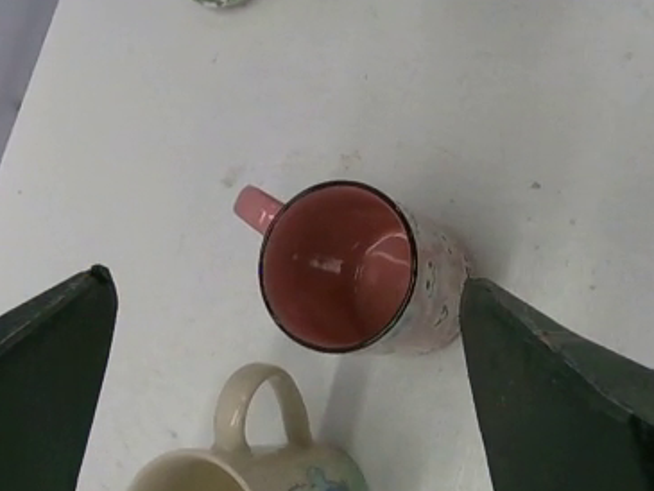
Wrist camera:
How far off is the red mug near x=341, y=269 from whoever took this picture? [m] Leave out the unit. 0.440
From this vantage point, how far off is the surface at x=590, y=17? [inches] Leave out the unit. 16.9
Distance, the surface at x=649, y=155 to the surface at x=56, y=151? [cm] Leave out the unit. 47.4
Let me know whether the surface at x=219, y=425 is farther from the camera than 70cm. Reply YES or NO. NO
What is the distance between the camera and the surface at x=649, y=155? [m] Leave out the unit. 0.404
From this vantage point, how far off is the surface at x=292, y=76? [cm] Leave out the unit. 51.8
